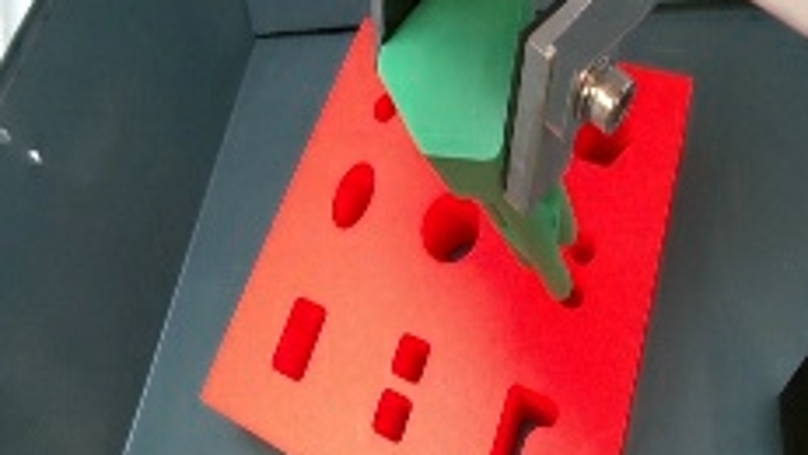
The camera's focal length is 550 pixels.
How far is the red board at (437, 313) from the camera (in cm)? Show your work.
Physical size ≈ 22.8 cm
Opposite edges: (253, 275), (636, 354)
Size in the image = √((636 - 253)² + (354 - 275)²) = 391 px
Depth = focal length · physical size / size in the image = 550 · 22.8 / 391 = 32.1 cm
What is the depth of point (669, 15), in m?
0.397
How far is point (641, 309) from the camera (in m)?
0.274
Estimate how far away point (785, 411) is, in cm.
27.6
